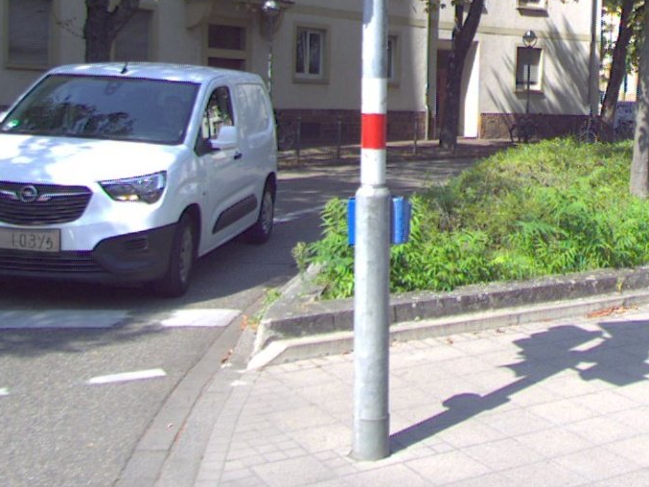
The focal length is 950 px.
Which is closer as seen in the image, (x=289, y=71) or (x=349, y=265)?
(x=349, y=265)

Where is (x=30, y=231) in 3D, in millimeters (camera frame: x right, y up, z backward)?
(-1957, 98, -6895)

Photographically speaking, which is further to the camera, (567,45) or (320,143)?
(567,45)

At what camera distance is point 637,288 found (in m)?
7.16

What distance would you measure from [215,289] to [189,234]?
53 centimetres

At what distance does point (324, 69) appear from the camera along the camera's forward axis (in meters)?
29.7

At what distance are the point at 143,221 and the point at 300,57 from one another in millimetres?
23182

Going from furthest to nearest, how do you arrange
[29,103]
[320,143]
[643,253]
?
[320,143], [29,103], [643,253]

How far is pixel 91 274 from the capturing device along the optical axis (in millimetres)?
7026

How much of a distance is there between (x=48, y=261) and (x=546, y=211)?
3.87 m

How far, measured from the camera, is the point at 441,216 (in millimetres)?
8594

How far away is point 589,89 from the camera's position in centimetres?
3573

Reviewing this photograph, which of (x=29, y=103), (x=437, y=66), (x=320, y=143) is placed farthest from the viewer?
(x=437, y=66)

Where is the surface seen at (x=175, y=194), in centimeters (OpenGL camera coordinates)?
(-108, 37, -740)

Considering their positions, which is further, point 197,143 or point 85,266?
point 197,143

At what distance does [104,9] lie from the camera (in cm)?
1926

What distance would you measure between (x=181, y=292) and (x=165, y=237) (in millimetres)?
611

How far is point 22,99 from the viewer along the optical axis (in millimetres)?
8335

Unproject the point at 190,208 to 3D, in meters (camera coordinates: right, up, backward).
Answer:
(-1.05, 0.29, -8.00)

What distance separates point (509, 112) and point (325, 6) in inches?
345

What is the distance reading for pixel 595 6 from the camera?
35341 mm

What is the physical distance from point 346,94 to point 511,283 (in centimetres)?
2395

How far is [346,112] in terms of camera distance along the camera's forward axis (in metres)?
30.2
